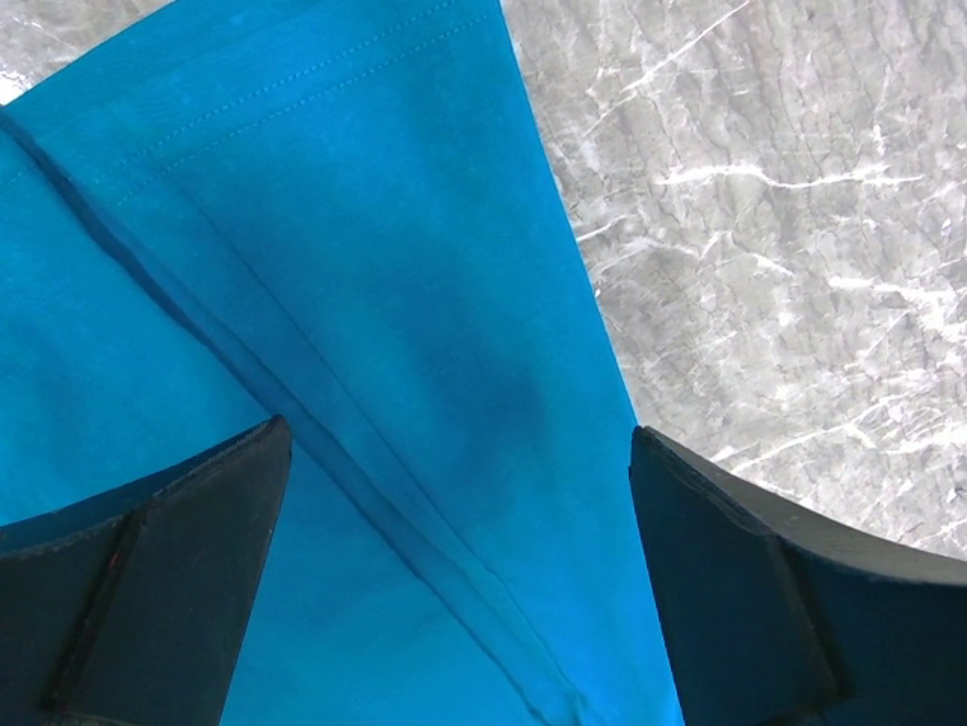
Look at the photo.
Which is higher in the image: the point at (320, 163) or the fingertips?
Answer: the point at (320, 163)
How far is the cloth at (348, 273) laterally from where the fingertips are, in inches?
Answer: 1.4 in left
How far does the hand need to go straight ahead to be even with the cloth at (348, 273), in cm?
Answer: 5.7 cm
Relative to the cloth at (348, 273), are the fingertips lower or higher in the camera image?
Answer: lower
